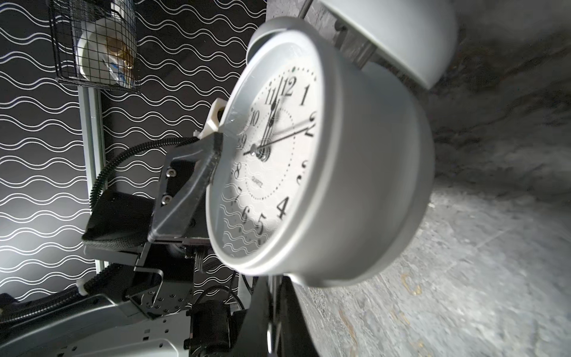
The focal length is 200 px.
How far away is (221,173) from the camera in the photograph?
0.488ft

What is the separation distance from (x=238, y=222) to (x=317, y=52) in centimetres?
9.0

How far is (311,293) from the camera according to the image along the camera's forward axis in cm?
25.8

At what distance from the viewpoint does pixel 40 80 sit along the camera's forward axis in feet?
1.414

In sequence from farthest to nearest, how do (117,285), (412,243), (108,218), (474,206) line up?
(117,285)
(108,218)
(412,243)
(474,206)

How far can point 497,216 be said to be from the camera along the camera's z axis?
9.6 cm

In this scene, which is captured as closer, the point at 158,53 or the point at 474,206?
the point at 474,206

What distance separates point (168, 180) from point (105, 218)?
3.69 inches

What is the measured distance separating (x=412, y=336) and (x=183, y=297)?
0.257m

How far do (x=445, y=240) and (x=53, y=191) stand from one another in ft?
2.407

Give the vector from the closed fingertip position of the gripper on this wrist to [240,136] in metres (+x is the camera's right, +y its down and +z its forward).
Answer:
(-0.028, -0.077, 0.053)

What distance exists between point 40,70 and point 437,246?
2.373 feet

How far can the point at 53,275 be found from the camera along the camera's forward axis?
1.708 feet

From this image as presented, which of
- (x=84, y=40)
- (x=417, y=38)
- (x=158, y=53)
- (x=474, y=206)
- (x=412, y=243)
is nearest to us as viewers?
(x=417, y=38)

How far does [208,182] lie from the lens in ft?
0.491

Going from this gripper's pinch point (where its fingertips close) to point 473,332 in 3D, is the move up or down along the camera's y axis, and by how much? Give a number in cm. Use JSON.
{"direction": "down", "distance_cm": 2.6}

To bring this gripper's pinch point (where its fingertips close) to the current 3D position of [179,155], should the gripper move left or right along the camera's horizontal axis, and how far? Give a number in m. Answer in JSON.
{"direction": "left", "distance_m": 0.090}

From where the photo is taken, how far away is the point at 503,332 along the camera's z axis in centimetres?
9.3

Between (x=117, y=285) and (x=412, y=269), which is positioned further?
(x=117, y=285)

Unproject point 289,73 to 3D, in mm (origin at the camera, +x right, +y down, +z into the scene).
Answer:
(7, -50, 107)

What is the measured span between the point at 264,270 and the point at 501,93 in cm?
13.3

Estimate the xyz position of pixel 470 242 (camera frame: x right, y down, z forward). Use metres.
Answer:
(0.102, 0.033, 0.105)

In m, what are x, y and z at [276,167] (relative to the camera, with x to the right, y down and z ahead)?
(0.000, -0.004, 0.109)

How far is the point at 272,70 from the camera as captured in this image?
11.8 centimetres

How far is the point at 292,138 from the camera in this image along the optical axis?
0.334 feet

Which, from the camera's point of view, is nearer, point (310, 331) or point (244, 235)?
point (244, 235)

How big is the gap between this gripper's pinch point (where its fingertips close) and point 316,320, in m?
0.197
